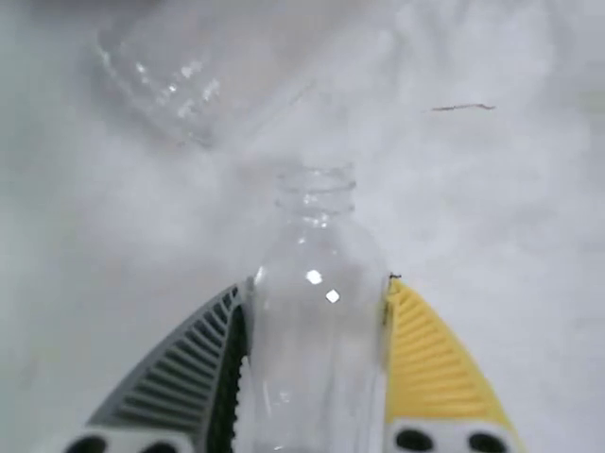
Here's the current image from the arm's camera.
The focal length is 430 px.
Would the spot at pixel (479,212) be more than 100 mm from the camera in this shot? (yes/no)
Yes.

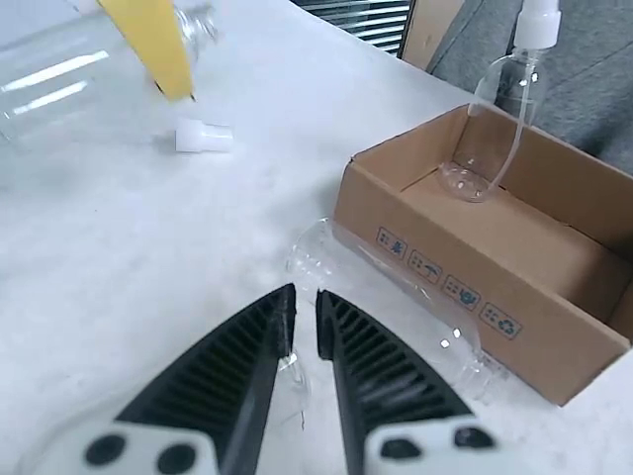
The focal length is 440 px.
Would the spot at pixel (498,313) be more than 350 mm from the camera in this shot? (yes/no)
No.

